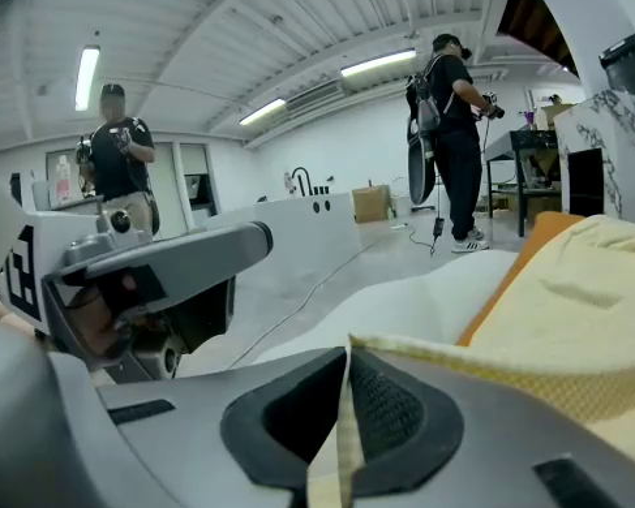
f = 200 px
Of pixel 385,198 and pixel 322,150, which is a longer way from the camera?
Pixel 322,150
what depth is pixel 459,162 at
Around 0.92 m
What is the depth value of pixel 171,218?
Around 3.80 m
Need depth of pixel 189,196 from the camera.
Around 4.16 m
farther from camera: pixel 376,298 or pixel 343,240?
Pixel 343,240
